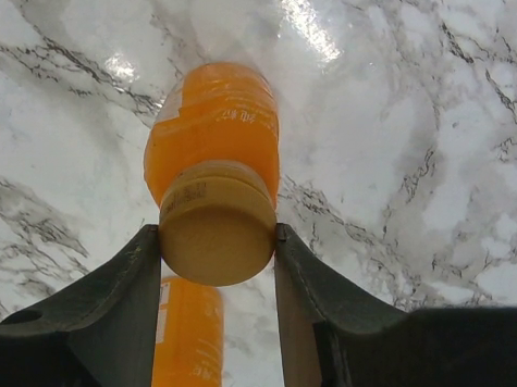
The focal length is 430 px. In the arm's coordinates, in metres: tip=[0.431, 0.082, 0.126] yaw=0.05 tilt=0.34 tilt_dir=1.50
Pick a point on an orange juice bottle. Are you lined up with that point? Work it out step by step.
Orange juice bottle: pixel (210, 152)
Going straight down, the gripper lands at: (219, 232)
Error right in the picture ≈ -0.002 m
Error up in the picture ≈ 0.015 m
Picture right, in the arm's axes = (cos(yaw), sin(yaw)) = (cos(0.05), sin(0.05)) = (0.999, 0.050)
Picture up, in the arm's axes = (-sin(yaw), cos(yaw)) = (-0.050, 0.999)
Move = error right × picture right + error up × picture up = -0.002 × (0.999, 0.050) + 0.015 × (-0.050, 0.999) = (-0.003, 0.015) m
New position = tip + move = (0.431, 0.082) + (-0.003, 0.015) = (0.428, 0.097) m
Length of the move = √((-0.003)² + 0.015²) = 0.015 m
Lined up (within 0.02 m)? 0.015 < 0.02, so yes
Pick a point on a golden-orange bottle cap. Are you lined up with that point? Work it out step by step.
Golden-orange bottle cap: pixel (218, 220)
Going straight down, the gripper lands at: (219, 232)
Error right in the picture ≈ 0.000 m
Error up in the picture ≈ 0.012 m
Picture right, in the arm's axes = (cos(yaw), sin(yaw)) = (cos(0.05), sin(0.05)) = (0.999, 0.050)
Picture up, in the arm's axes = (-sin(yaw), cos(yaw)) = (-0.050, 0.999)
Move = error right × picture right + error up × picture up = 0.000 × (0.999, 0.050) + 0.012 × (-0.050, 0.999) = (-0.001, 0.012) m
New position = tip + move = (0.431, 0.082) + (-0.001, 0.012) = (0.430, 0.094) m
Length of the move = √((-0.001)² + 0.012²) = 0.012 m
Lined up (within 0.02 m)? 0.012 < 0.02, so yes
